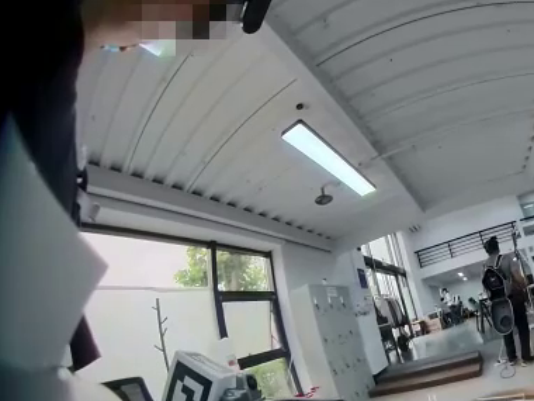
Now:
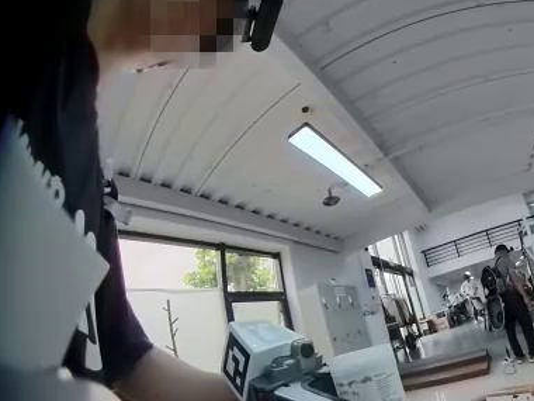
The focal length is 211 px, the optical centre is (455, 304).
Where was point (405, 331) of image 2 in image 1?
[397, 332]
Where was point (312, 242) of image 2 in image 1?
[304, 241]
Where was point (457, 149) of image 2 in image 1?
[452, 150]
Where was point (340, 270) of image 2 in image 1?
[332, 270]
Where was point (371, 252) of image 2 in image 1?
[364, 252]
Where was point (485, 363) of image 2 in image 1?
[477, 365]
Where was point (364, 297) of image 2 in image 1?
[356, 298]
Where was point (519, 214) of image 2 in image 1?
[512, 216]
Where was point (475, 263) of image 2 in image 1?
[468, 265]
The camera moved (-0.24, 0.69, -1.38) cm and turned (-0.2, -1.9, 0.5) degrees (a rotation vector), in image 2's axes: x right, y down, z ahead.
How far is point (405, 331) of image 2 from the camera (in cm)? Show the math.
Match in image 1: (397, 332)
Lens distortion: small
With the camera's turn undone = (397, 332) rotated by (0.2, 1.9, -0.5) degrees = (405, 331)
Disparity in x = 405 - 405 = 0 px, too small to triangulate
Depth: about 472.6 cm
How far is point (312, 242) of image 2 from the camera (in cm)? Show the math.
Match in image 1: (304, 241)
Lens distortion: too large to triangulate
Depth: about 314.9 cm
